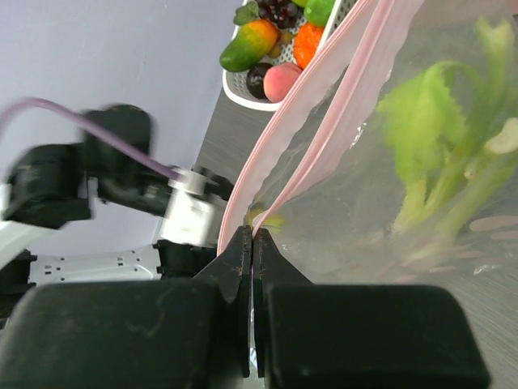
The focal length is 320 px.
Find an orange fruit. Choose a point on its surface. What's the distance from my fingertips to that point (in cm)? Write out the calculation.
Where the fingertips would meet: at (254, 232), depth ≈ 14.9 cm
Orange fruit: at (308, 36), depth ≈ 47.6 cm
Forward = object depth - fingertip depth = 47.6 - 14.9 = 32.7 cm
Right of the fingertips ≈ 7.6 cm
Down from the fingertips ≈ -25.5 cm
Straight-line distance = √(forward² + right² + down²) = √(32.7² + 7.6² + (-25.5)²) = 42.2 cm
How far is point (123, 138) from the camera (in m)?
0.287
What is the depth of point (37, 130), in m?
0.656
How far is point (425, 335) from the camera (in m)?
0.031
